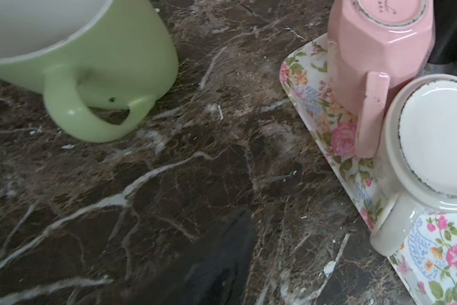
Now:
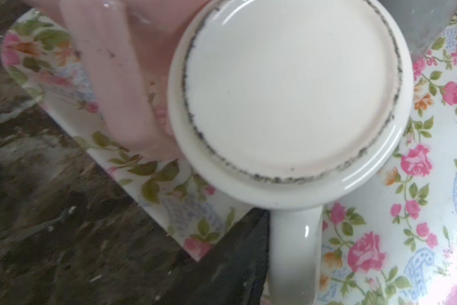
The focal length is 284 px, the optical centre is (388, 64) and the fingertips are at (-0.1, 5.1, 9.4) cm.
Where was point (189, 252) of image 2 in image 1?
[363, 217]
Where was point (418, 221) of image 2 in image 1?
out of view
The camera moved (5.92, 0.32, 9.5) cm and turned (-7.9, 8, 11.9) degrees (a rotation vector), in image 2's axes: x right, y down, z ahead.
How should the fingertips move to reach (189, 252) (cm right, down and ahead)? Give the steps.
Same point in image 1: (363, 217)
Lens distortion: small
Without the rotation = (363, 217) rotated by (7.9, -8, -11.9) degrees = (352, 177)
Parallax in x = 352 - 189 = 163 px
Pixels from centre = 352 - 388 = -36 px
Depth = (focal length · move right - pixels from centre · move ahead) / parallax = (284 · 5.92 - (-36) · 9.5) / 163 = (1681.28 - (-342)) / 163 = 2023.28 / 163 = 12.4 cm
Right of the camera ≈ -8.7 cm
Down from the camera ≈ 7.7 cm
Offset = (right, down, depth) - fingertips = (-8.7, 7.7, 12.4) - (-0.1, 5.1, 9.4) = (-8.6, 2.6, 3.0) cm
Between the fingers? no
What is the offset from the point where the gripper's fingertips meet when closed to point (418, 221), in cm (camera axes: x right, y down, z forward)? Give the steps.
Same point in image 1: out of view, so can't triangulate
Depth by eye ≈ 16.3 cm
Right of the camera ≈ 1.7 cm
Down from the camera ≈ 8.5 cm
Offset = (right, down, depth) - fingertips = (1.7, 8.5, 16.3) - (-0.1, 5.1, 9.4) = (1.8, 3.4, 6.9) cm
Between the fingers? no
